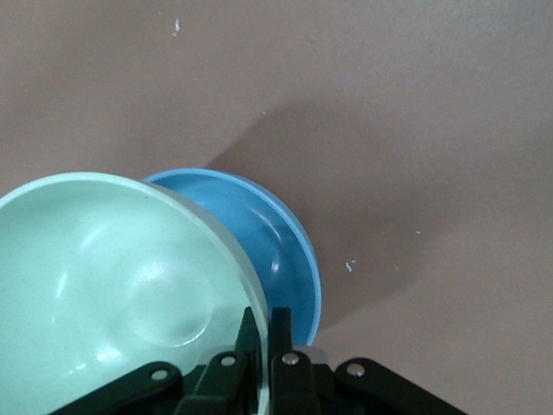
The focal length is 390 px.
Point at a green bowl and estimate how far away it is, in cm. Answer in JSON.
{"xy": [91, 287], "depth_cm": 18.0}
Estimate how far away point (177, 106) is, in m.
0.242
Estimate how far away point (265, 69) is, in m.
0.227
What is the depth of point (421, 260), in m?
0.228
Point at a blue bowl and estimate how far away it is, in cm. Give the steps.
Position in the image: (272, 246)
Edges: (194, 168), (321, 309)
Size in the image = sqrt((321 - 194)^2 + (309 - 168)^2) = 190 px
Physical size ≈ 9.9 cm
Depth = focal length * physical size / size in the image = 390 * 9.9 / 190 = 20.3 cm
